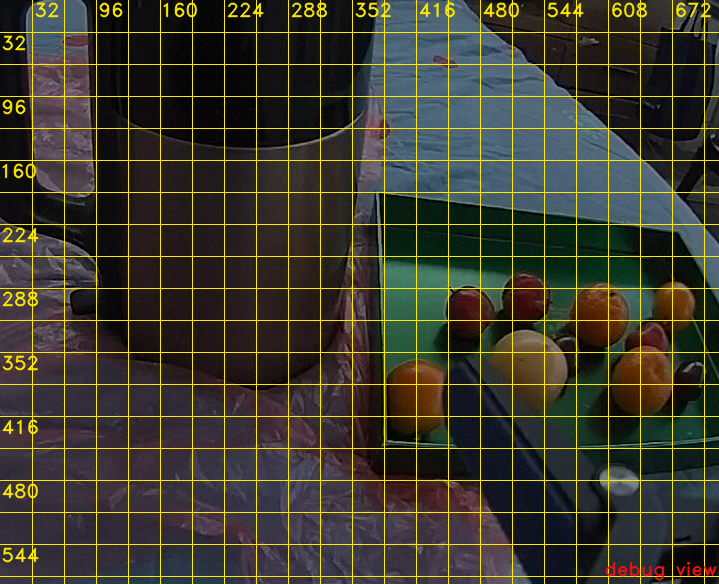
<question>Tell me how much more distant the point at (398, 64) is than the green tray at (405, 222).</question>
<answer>30.0 cm</answer>
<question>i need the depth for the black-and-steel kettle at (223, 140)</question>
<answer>21.7 cm</answer>
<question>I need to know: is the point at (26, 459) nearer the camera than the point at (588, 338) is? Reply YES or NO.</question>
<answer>YES</answer>
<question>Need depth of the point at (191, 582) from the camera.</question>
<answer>22.3 cm</answer>
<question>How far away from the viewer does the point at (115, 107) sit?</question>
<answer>22.4 cm</answer>
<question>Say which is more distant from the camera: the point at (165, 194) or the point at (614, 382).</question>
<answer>The point at (614, 382)</answer>
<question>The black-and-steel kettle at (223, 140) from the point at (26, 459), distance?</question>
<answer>18.4 cm</answer>
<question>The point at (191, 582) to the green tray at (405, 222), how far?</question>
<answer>31.0 cm</answer>
